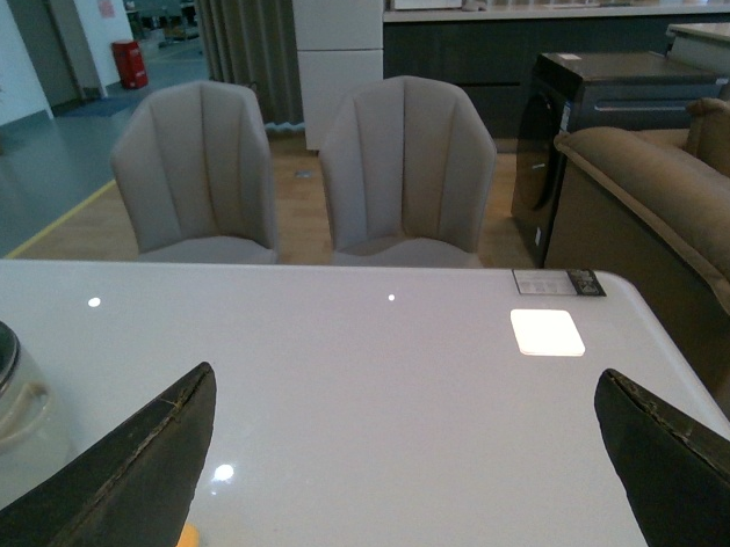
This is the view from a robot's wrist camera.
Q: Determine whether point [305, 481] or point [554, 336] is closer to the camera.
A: Point [305, 481]
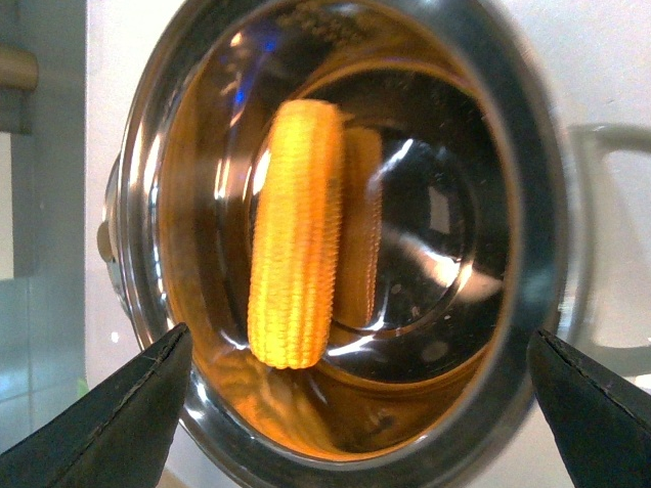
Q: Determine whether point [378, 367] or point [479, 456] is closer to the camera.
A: Point [479, 456]
